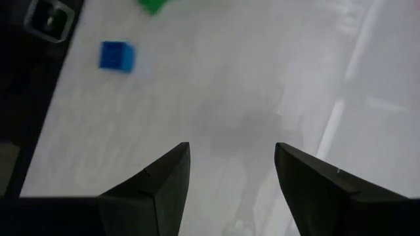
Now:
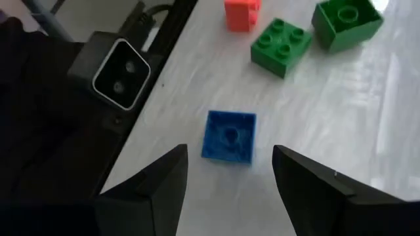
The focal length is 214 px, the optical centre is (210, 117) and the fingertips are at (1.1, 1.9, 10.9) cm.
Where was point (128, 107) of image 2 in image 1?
[59, 39]
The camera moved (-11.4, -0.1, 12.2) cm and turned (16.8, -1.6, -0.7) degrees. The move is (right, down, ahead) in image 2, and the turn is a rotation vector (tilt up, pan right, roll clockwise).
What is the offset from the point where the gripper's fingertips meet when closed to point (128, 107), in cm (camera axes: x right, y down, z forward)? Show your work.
Match in image 1: (59, 39)
Lens distortion: small
Corrected for the turn = (59, 39) rotated by (-16.8, 1.6, 0.7) degrees = (77, 104)
Shift in x = 77 - 128 = -51 px
Pixels from centre = 77 - 210 = -133 px
Depth = (focal length * move right - pixels from centre * move ahead) / shift = (214 * (-11.4) - (-133) * 12.2) / (-51) = (-2439.6 - (-1622.6)) / (-51) = -817 / (-51) = 16.0 cm
Right of the camera = (x - centre x) * depth / focal length = (128 - 210) * 16.0 / 214 = -6.1 cm
Down from the camera = (y - centre y) * depth / focal length = (107 - 117) * 16.0 / 214 = -0.7 cm
Offset = (right, down, depth) - fingertips = (-6.1, -0.7, 16.0) - (1.1, 1.9, 10.9) = (-7.2, -2.6, 5.1) cm
Between the fingers? no
